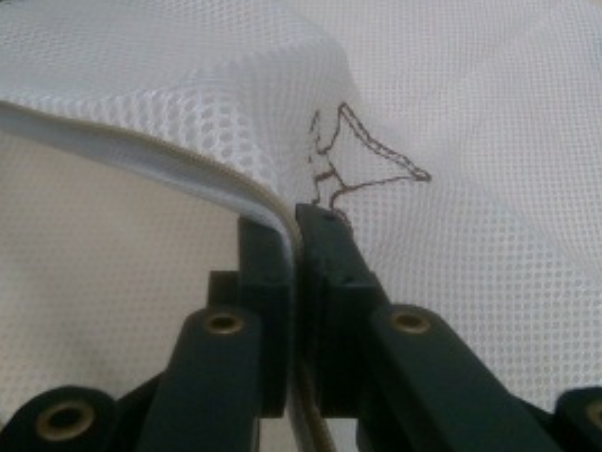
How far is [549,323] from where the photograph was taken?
8.11 inches

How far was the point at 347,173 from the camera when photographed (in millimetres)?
223

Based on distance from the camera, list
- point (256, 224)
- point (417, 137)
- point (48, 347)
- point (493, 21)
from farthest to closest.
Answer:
point (493, 21) → point (417, 137) → point (48, 347) → point (256, 224)

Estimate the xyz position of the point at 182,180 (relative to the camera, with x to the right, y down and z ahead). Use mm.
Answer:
(-29, -11, 115)

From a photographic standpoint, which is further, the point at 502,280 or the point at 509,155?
the point at 509,155

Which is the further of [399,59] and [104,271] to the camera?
[399,59]

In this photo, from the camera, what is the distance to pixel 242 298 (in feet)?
0.25

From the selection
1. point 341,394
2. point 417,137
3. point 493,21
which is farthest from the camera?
point 493,21

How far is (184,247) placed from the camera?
19.1 centimetres

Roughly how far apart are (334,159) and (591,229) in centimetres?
13.9

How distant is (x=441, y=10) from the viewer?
1.040 feet

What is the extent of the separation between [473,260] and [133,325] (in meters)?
0.14

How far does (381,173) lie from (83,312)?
141mm

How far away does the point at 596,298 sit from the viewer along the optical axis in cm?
20.9

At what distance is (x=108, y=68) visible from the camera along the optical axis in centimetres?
16.9

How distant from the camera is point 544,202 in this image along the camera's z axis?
26.2 cm

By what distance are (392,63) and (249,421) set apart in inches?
10.43

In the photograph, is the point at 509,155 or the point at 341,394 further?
the point at 509,155

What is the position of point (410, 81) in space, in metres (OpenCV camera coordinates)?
(0.061, -0.081, 0.281)

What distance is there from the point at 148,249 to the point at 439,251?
121 mm

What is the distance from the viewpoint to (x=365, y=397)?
7.5 cm

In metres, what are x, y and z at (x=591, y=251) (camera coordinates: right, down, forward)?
(0.140, 0.012, 0.255)

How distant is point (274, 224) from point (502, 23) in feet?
0.95
